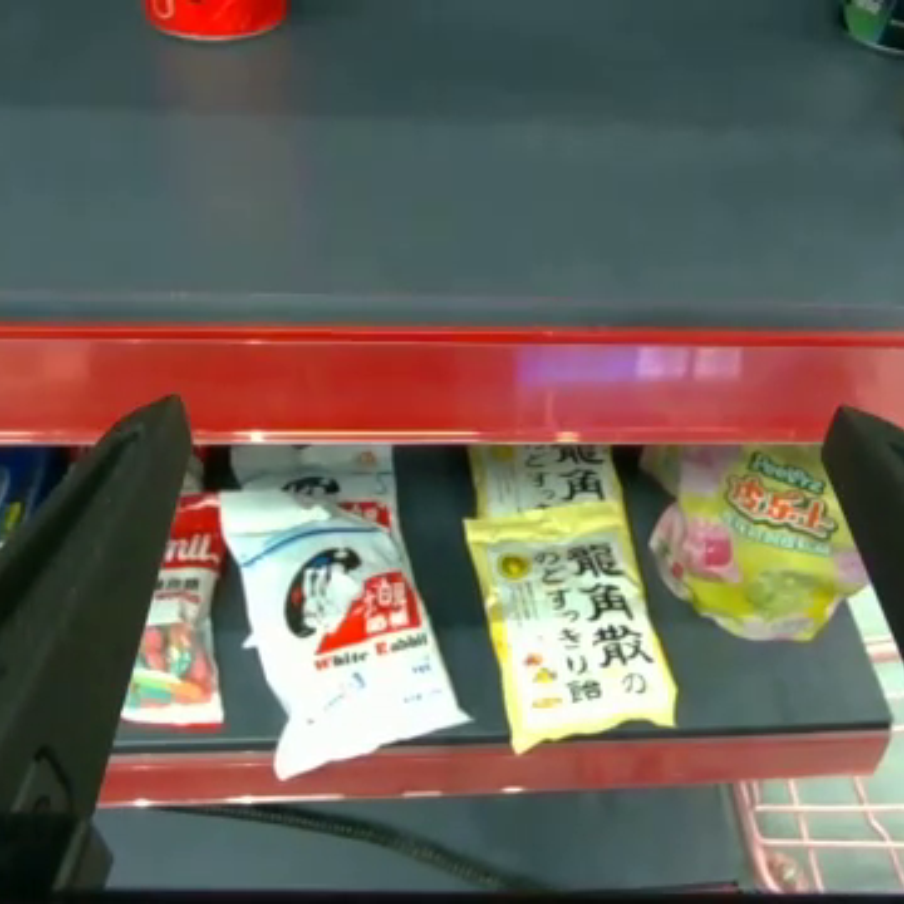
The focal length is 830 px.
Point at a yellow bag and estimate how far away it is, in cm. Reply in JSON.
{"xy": [588, 681], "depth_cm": 59.1}
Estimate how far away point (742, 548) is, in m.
0.600
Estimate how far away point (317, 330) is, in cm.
25.5
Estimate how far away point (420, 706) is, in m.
0.567
